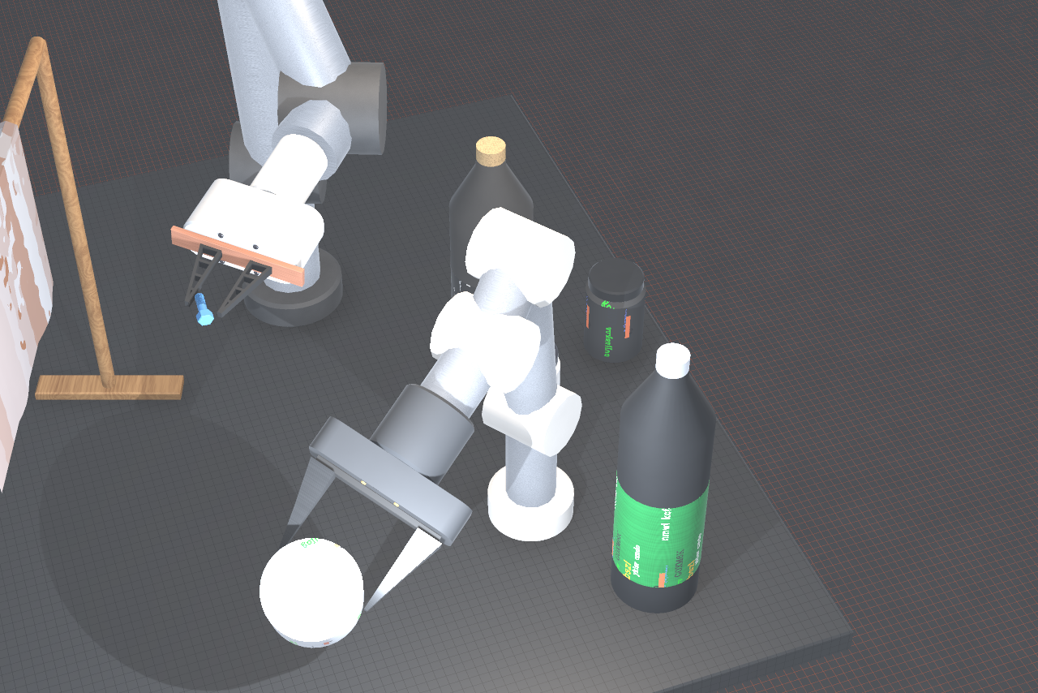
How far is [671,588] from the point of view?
1.78 metres

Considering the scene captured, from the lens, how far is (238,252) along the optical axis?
1.62 m

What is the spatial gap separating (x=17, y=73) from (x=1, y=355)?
2502mm

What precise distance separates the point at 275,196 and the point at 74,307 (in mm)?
568

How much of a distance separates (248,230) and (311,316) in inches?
18.88

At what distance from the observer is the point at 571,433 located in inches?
71.12

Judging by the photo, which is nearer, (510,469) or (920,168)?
(510,469)

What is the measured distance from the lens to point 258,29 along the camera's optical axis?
5.673ft

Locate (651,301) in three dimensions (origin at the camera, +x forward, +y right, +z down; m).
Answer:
(3.366, 0.245, -0.083)

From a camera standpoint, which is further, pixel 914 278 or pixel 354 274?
pixel 914 278

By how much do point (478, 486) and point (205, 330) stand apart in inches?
15.75

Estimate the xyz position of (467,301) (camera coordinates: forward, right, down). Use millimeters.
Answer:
(1615, -46, -40)

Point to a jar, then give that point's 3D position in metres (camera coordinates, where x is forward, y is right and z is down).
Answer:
[312, 592], at (1.513, -0.172, 0.205)

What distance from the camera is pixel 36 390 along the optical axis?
2009 millimetres

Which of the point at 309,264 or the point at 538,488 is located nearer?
the point at 538,488

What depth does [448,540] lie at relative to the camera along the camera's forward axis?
1571 millimetres

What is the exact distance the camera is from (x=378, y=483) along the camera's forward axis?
1.56 meters

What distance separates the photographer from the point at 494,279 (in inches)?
63.38
